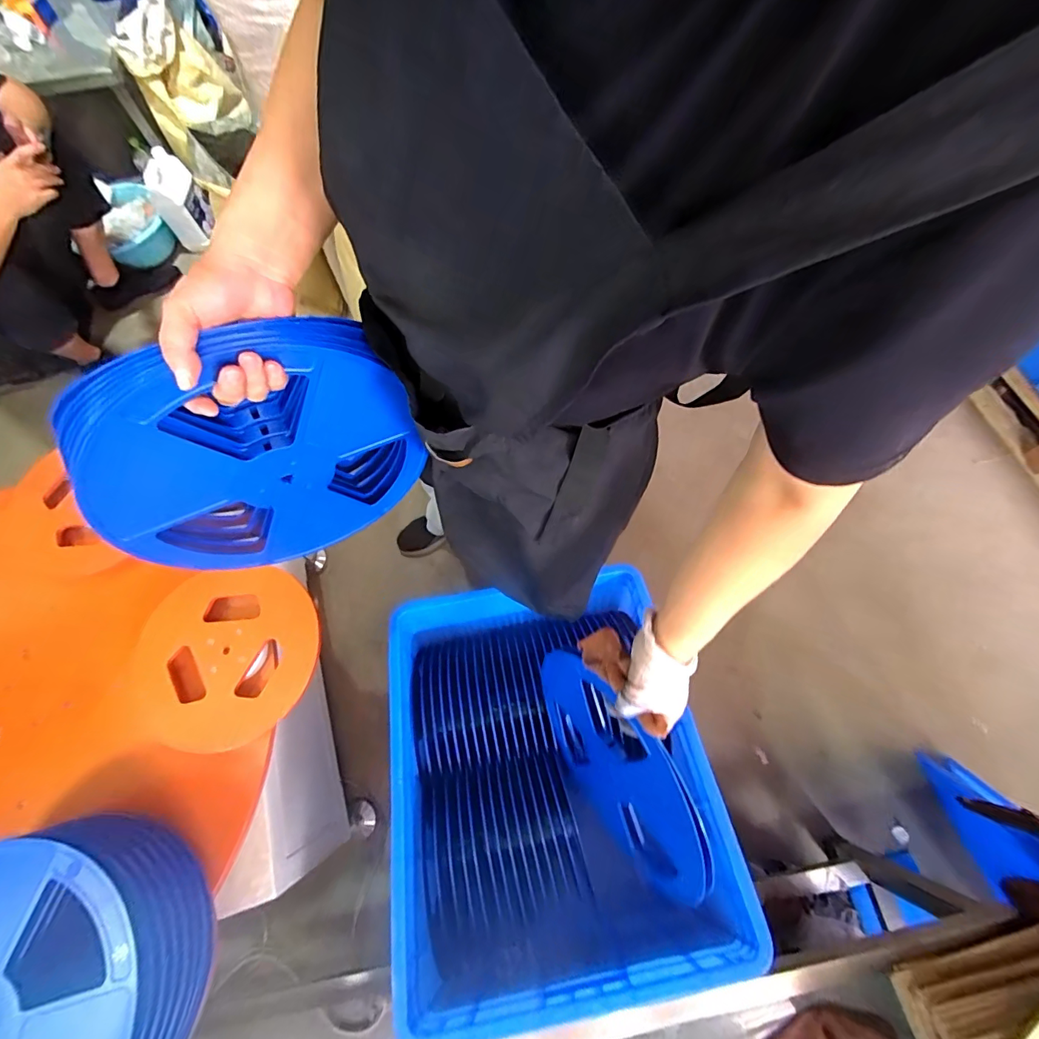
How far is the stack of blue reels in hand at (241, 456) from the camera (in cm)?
48.7
